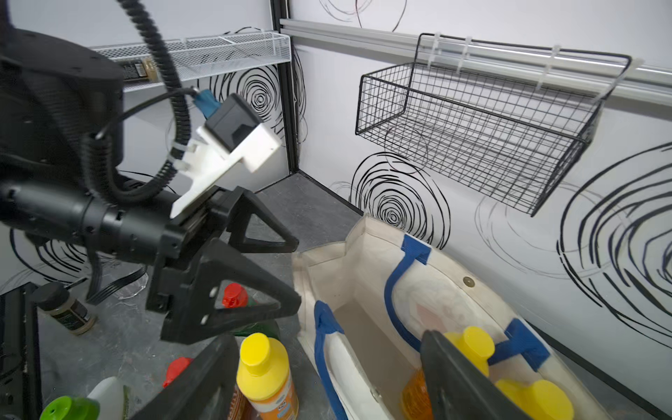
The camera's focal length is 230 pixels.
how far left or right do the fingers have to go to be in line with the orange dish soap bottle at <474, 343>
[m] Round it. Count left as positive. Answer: -0.14
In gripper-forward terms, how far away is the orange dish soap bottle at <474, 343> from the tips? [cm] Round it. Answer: 9
